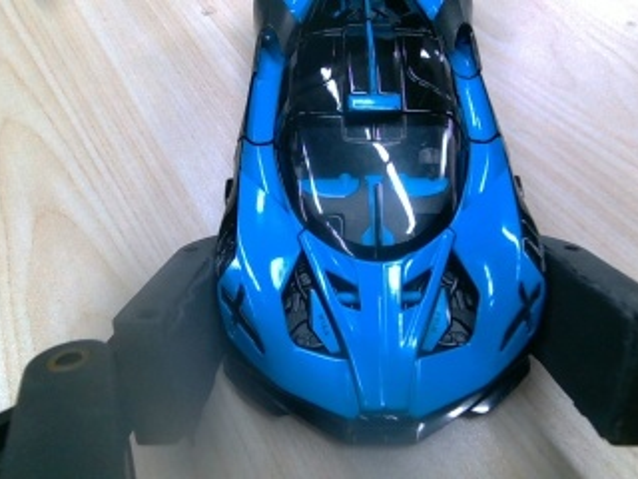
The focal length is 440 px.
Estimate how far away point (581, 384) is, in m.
0.07
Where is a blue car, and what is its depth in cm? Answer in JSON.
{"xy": [381, 264], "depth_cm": 8.6}
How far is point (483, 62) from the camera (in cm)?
15.2
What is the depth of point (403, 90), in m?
0.09
